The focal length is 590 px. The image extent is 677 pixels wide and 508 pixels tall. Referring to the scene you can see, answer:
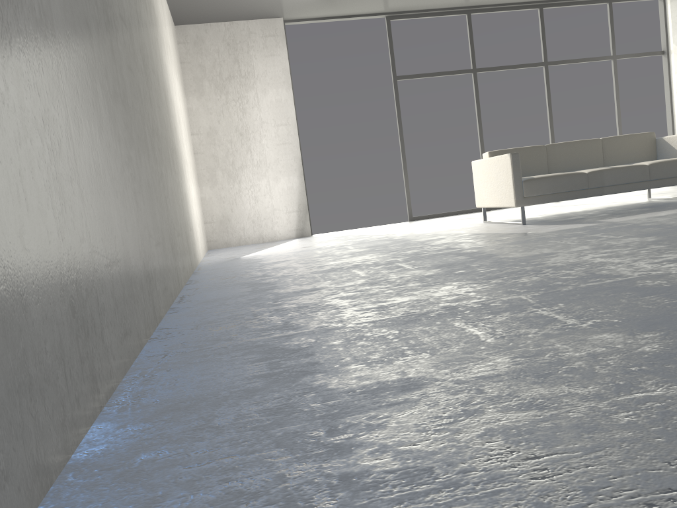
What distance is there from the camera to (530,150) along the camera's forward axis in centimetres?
537

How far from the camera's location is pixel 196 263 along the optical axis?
187 inches

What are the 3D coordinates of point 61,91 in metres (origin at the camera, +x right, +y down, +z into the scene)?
(-0.66, -0.39, 1.40)

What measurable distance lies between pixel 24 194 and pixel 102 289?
51cm

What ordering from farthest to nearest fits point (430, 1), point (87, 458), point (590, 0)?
point (590, 0)
point (430, 1)
point (87, 458)

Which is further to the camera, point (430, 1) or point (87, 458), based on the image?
point (430, 1)

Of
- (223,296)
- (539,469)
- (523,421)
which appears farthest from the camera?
(223,296)

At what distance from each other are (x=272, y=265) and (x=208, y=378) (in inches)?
103

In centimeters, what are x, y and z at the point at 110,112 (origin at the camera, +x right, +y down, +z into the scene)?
(-77, -48, 199)

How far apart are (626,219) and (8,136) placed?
163 inches

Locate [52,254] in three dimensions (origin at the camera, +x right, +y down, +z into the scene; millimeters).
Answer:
(-569, 2, 1167)

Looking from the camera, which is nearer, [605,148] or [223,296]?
[223,296]

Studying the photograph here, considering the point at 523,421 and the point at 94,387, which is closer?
the point at 523,421

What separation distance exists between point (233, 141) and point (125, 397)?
18.0 ft

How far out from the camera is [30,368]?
0.97 m

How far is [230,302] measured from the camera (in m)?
2.71

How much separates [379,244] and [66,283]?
358 cm

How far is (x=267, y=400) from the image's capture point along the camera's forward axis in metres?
1.28

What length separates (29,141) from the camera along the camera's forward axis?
3.69ft

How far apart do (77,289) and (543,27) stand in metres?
7.43

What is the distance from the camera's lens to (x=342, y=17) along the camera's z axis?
6.87m

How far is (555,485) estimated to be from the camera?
79cm

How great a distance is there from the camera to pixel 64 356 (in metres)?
1.15
